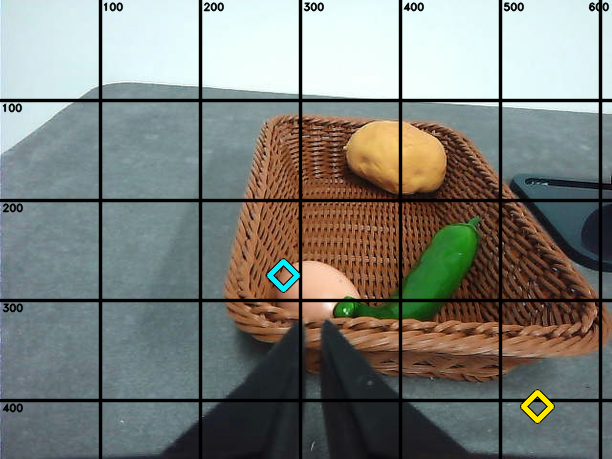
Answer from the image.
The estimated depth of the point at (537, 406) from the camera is 9.6in.
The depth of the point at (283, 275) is 10.1in.
